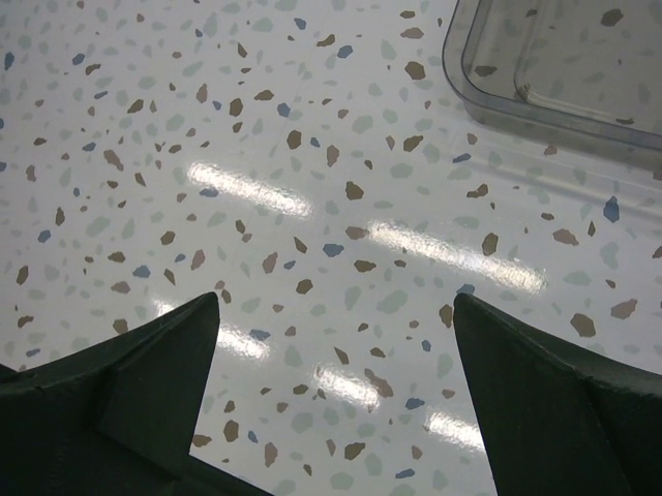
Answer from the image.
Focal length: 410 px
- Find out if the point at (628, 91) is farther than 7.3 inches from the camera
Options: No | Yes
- Yes
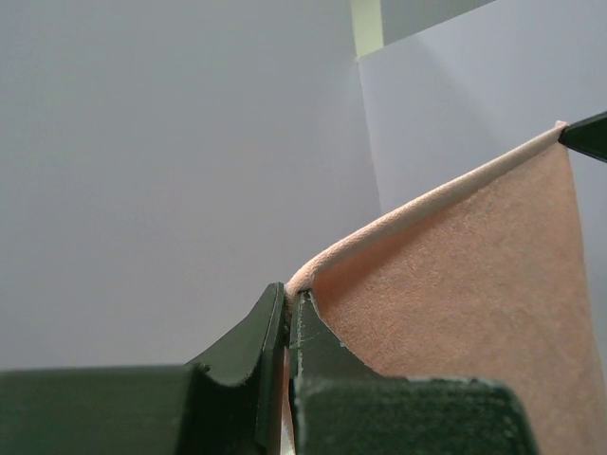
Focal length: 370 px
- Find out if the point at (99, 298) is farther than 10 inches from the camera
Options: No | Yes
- Yes
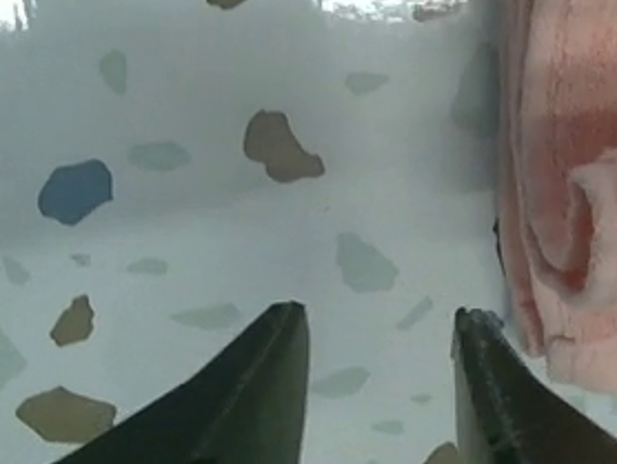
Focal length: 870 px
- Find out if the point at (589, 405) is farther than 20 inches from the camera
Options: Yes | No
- No
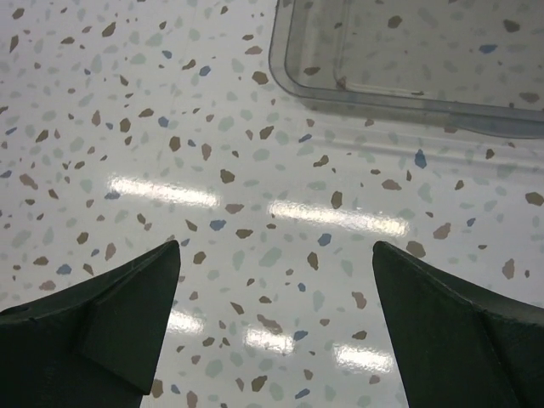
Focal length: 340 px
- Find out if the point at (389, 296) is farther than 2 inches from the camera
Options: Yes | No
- Yes
